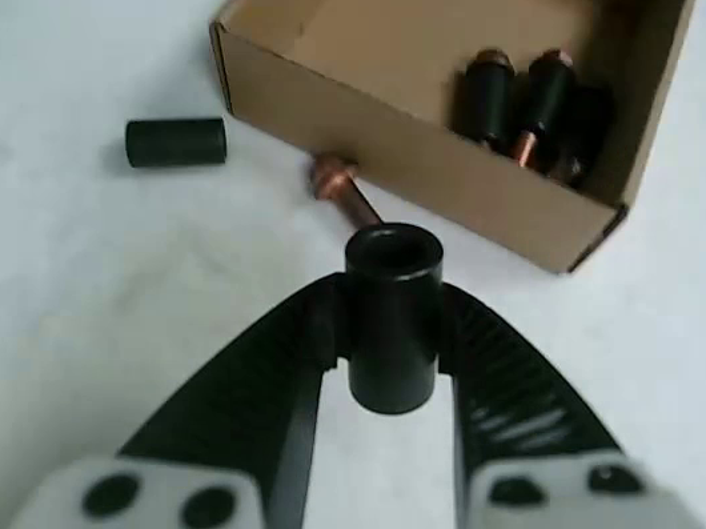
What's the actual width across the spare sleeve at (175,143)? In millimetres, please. Close to 18 mm.
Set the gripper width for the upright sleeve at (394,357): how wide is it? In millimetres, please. That'd be about 20 mm.
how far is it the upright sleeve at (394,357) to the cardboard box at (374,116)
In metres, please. They're about 0.104 m apart.
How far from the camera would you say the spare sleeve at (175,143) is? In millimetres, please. 226 mm or so.
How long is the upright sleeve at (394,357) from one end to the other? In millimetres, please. It's 44 mm long.
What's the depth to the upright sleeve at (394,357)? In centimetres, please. Close to 12.9 cm.
